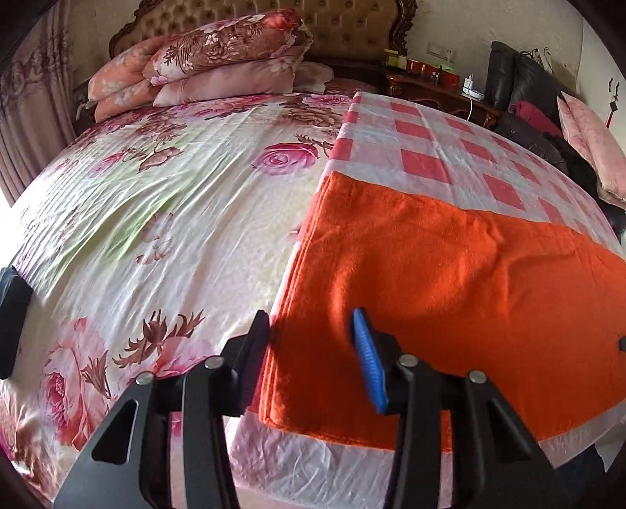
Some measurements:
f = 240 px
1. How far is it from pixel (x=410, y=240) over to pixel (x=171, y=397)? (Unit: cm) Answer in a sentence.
Pixel (x=410, y=240) and pixel (x=171, y=397) are 16.0cm apart.
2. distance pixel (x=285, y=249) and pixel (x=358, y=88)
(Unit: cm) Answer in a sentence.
Pixel (x=358, y=88) lies at a distance from pixel (x=285, y=249) of about 98.4cm.
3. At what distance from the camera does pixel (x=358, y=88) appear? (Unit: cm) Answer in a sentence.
From the viewpoint of this photo, pixel (x=358, y=88) is 88.9cm away.
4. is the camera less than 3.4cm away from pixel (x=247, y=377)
no
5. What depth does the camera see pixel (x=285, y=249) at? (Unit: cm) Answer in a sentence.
Pixel (x=285, y=249) sits 31.6cm from the camera.
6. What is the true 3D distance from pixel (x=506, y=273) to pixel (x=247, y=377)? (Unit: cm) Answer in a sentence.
The distance separating pixel (x=506, y=273) and pixel (x=247, y=377) is roughly 18.5cm.
